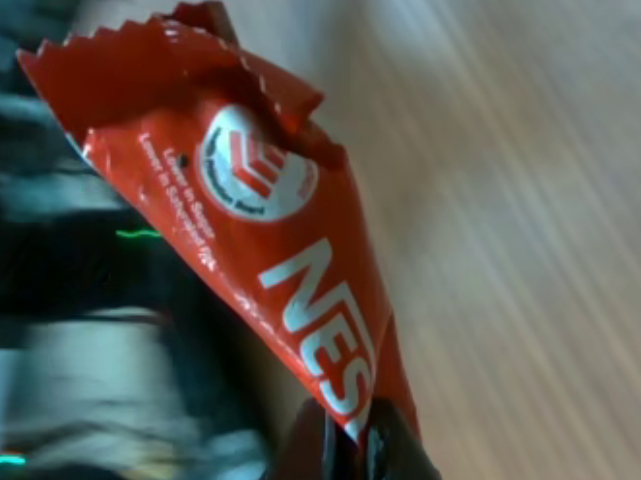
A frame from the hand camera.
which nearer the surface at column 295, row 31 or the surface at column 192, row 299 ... the surface at column 295, row 31
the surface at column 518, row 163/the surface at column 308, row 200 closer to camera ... the surface at column 308, row 200
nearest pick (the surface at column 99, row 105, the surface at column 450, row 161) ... the surface at column 99, row 105
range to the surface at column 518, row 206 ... 21 cm
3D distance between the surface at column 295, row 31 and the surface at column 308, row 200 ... 24 cm
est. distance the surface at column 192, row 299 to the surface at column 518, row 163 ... 22 cm
